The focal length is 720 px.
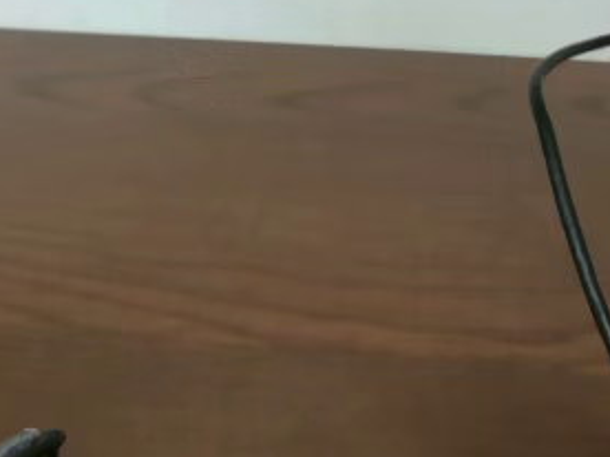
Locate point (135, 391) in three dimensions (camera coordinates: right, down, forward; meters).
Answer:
(-0.071, 0.070, 0.319)

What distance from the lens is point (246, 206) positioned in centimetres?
42.5

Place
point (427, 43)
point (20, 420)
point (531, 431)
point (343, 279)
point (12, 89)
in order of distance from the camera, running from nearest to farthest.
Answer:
point (531, 431) < point (20, 420) < point (343, 279) < point (12, 89) < point (427, 43)

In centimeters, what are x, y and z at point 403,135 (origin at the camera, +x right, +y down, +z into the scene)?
(6.8, -6.3, 48.3)

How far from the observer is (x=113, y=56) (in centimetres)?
60.6

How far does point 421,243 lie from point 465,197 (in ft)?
0.17

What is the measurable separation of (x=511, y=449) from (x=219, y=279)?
169mm

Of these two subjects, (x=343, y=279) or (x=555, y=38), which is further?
(x=555, y=38)

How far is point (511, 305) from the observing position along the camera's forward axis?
0.34 m

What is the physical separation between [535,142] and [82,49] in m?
0.38

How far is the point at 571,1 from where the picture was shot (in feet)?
1.81

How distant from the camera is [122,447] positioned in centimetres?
29.6

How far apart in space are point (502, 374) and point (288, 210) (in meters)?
0.17

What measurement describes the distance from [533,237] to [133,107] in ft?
0.99

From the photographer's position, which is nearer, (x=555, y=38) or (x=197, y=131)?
(x=197, y=131)

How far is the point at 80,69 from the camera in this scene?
588mm

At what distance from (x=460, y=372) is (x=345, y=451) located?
0.211ft

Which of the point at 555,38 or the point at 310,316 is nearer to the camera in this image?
the point at 310,316

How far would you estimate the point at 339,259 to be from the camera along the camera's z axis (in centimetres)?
38.2

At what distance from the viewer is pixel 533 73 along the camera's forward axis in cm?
55.1

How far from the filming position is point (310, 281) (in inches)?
14.52

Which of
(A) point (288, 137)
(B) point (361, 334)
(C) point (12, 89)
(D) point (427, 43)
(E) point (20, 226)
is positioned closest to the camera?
(B) point (361, 334)

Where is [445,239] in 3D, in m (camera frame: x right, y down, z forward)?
(0.078, 0.006, 0.390)
